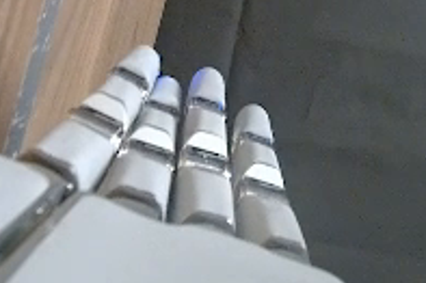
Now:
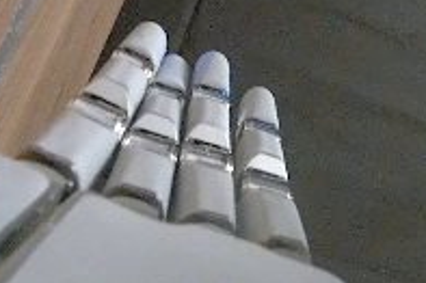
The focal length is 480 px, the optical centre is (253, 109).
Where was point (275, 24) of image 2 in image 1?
[340, 0]
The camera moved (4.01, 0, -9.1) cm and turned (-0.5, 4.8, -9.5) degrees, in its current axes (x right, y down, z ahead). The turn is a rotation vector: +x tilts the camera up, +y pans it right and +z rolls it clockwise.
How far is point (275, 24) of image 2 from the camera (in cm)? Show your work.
Same point in image 1: (340, 0)
Lens distortion: small, but non-square pixels can throw off triangulation
Depth: about 63.2 cm
